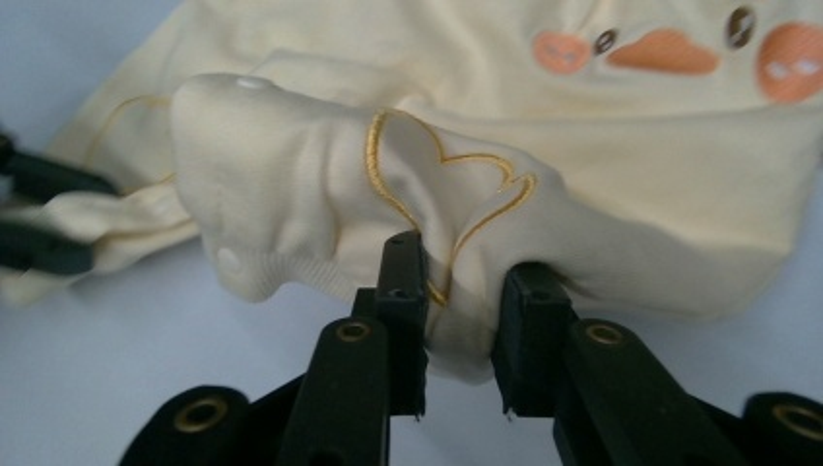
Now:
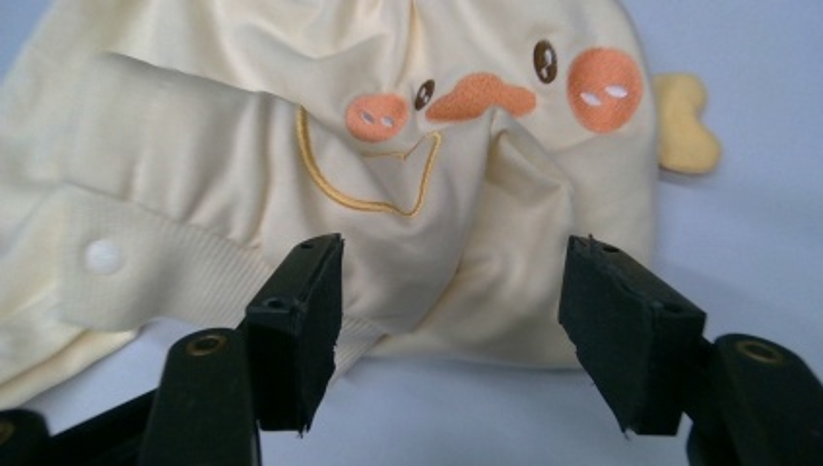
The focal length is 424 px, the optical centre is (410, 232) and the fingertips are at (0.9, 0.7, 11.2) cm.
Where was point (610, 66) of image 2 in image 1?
[806, 43]
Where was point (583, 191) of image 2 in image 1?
[737, 155]
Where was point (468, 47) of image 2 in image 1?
[661, 3]
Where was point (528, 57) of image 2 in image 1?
[723, 21]
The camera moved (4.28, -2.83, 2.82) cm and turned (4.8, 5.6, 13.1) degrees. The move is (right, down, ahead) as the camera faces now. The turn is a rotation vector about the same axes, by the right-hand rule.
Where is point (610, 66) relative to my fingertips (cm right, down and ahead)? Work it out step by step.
Match in image 1: (806, 43)
Lens distortion: small
With the camera's turn undone = (806, 43) rotated by (-4.8, -5.6, -13.1) degrees = (680, 26)
Disparity in x = 680 - 610 = 70 px
Pixels from centre = 680 - 410 = 270 px
Depth = (focal length * move right - pixels from centre * move ahead) / disparity = (424 * 4.28 - 270 * 2.82) / 70 = (1814.72 - 761.4) / 70 = 1053.32 / 70 = 15.0 cm
Right of the camera = (x - centre x) * depth / focal length = (610 - 410) * 15.0 / 424 = 7.1 cm
Down from the camera = (y - centre y) * depth / focal length = (66 - 232) * 15.0 / 424 = -5.9 cm
Offset = (right, down, depth) - fingertips = (7.1, -5.9, 15.0) - (0.9, 0.7, 11.2) = (6.2, -6.6, 3.8) cm
Would the fingertips close on that exact spot? no
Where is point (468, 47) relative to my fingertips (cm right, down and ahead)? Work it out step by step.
Match in image 1: (661, 3)
Lens distortion: small
With the camera's turn undone = (661, 3) rotated by (-4.8, -5.6, -13.1) degrees = (551, 14)
Disparity in x = 551 - 468 = 83 px
Pixels from centre = 551 - 410 = 141 px
Depth = (focal length * move right - pixels from centre * move ahead) / disparity = (424 * 4.28 - 141 * 2.82) / 83 = (1814.72 - 397.62) / 83 = 1417.1 / 83 = 17.1 cm
Right of the camera = (x - centre x) * depth / focal length = (468 - 410) * 17.1 / 424 = 2.3 cm
Down from the camera = (y - centre y) * depth / focal length = (47 - 232) * 17.1 / 424 = -7.5 cm
Offset = (right, down, depth) - fingertips = (2.3, -7.5, 17.1) - (0.9, 0.7, 11.2) = (1.4, -8.2, 5.9) cm
Would the fingertips close on that exact spot? no
